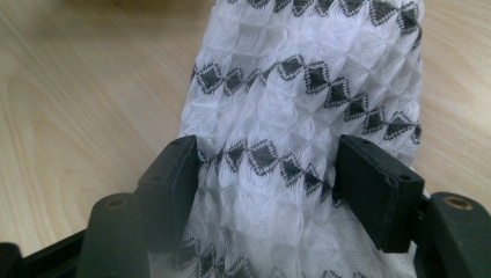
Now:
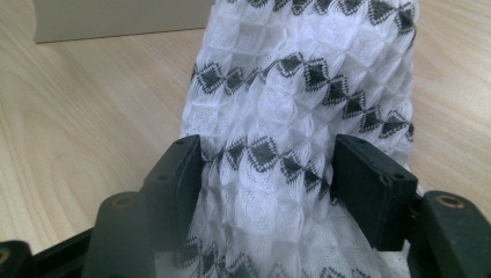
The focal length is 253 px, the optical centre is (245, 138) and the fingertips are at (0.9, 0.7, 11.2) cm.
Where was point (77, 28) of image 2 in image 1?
[86, 31]
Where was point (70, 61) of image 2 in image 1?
[79, 66]
